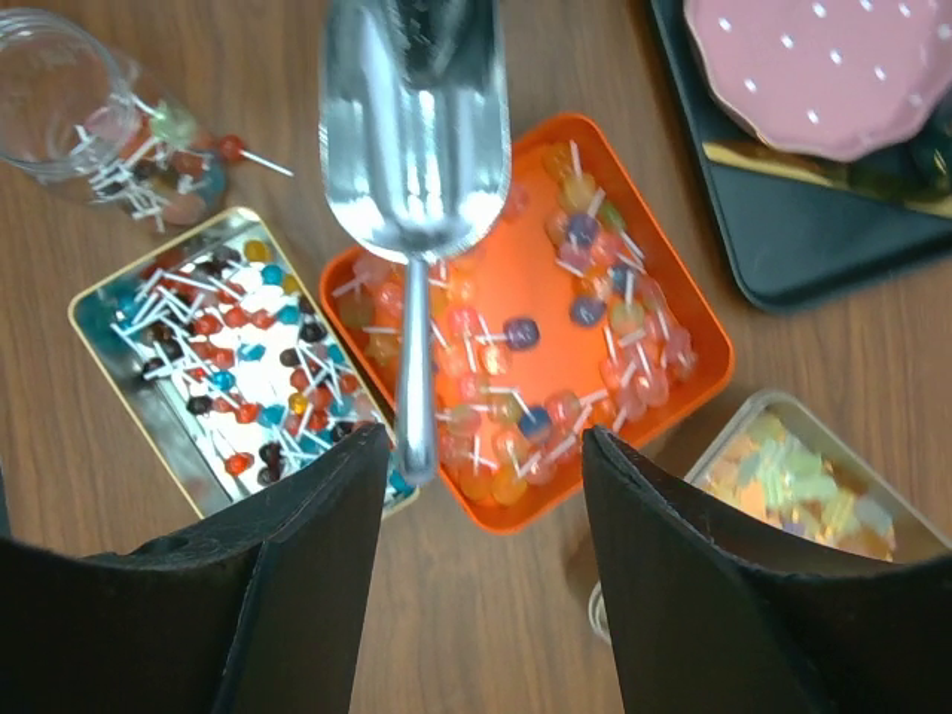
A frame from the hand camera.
**Question:** Is the metal scoop at (414,110) left or right of the gripper, and by how much?
[1] right: 2.1 cm [2] left: 2.1 cm
**Answer:** 2

**Question:** How far must I translate sideways so my jaws align with the orange tray at (521,281)?
[1] left: 2.3 cm [2] right: 2.3 cm
**Answer:** 2

**Question:** Please estimate how far the orange tray at (521,281) lies ahead of the gripper tips along its pointing axis.
[1] 20.4 cm [2] 2.7 cm [3] 10.4 cm [4] 5.3 cm
**Answer:** 1

**Question:** how much further forward from the jaw tips to the metal scoop at (414,110)
[1] 1.5 cm [2] 2.7 cm [3] 5.0 cm [4] 9.1 cm
**Answer:** 4

